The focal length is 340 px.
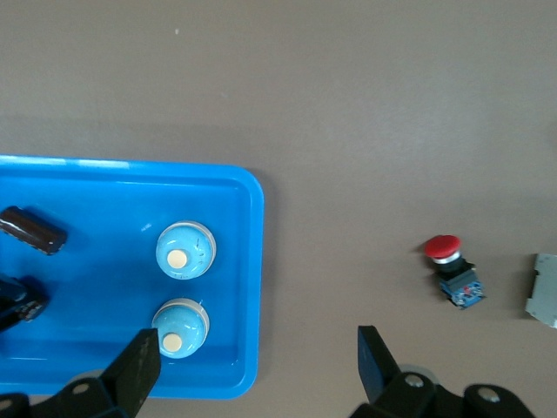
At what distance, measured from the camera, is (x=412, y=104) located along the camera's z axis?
36.8cm

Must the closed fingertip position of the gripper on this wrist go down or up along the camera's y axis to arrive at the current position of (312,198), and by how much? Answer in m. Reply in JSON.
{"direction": "up", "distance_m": 0.074}

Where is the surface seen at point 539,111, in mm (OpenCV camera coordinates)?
(289, -111, 372)

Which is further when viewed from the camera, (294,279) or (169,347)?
(294,279)

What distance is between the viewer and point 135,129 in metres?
0.364

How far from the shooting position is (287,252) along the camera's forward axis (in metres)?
0.388

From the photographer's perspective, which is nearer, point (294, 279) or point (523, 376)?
point (294, 279)

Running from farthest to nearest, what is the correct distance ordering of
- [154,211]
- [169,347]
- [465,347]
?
[465,347] → [154,211] → [169,347]

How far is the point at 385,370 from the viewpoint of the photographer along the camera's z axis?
11.4 cm

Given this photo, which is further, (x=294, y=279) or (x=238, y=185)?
(x=294, y=279)

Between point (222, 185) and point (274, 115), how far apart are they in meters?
0.095

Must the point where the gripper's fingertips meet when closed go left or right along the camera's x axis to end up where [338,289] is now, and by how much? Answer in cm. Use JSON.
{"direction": "right", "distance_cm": 7.8}

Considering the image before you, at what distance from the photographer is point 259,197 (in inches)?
13.67

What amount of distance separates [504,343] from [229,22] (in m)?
0.493

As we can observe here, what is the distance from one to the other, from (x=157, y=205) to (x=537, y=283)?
44.6 centimetres

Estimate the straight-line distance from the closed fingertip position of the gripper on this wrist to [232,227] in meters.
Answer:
0.223

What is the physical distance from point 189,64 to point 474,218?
0.363 metres

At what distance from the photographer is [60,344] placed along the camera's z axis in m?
0.396

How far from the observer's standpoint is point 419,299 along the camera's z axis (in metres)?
0.400

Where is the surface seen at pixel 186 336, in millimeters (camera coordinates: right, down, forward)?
(-100, 134, 356)

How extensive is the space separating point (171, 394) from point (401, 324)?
0.280 m

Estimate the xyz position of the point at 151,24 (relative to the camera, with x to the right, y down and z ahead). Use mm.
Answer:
(-135, -194, 350)

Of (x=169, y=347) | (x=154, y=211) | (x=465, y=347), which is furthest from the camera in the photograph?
(x=465, y=347)

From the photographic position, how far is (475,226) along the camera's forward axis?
389 mm

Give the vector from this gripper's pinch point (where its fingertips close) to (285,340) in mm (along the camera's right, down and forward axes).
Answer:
(17, 96, 240)

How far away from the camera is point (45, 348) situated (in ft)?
1.295

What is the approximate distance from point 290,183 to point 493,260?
0.258 m
